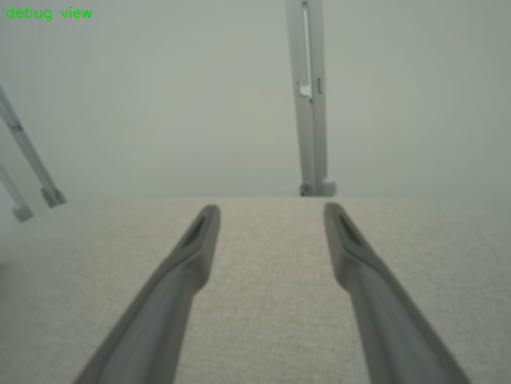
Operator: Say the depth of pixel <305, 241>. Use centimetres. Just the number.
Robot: 31.3
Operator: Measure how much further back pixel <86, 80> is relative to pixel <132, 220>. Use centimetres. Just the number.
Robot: 32.2
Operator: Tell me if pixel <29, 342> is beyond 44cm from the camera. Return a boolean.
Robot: false
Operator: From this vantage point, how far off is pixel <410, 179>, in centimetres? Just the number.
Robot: 64.7
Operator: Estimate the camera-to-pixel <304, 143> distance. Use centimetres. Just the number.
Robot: 67.6
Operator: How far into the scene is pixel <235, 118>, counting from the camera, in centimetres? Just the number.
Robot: 69.1
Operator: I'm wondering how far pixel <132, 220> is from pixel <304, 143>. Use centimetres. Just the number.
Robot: 44.4
